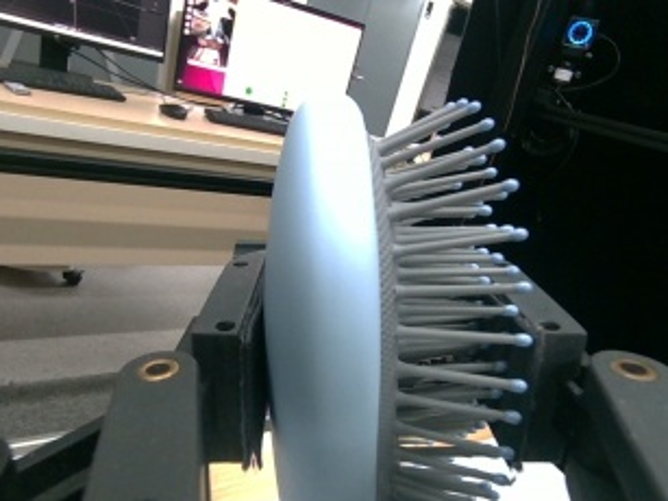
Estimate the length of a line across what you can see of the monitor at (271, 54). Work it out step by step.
Real size ≈ 60.2 cm
Edge pixels: (181, 42), (353, 66)
Size in the image = √((353 − 181)² + (66 − 42)²) = 174 px
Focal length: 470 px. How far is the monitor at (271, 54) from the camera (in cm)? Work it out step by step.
Distance from the camera = focal length × real size ÷ size in the image = 470 × 60.2 ÷ 174 = 162.6 cm
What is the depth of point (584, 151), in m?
1.296
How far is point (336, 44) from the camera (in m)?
1.646
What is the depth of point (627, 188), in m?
1.191
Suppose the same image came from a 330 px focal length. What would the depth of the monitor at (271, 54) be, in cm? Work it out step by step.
Distance from the camera = focal length × real size ÷ size in the image = 330 × 60.2 ÷ 174 = 114.2 cm
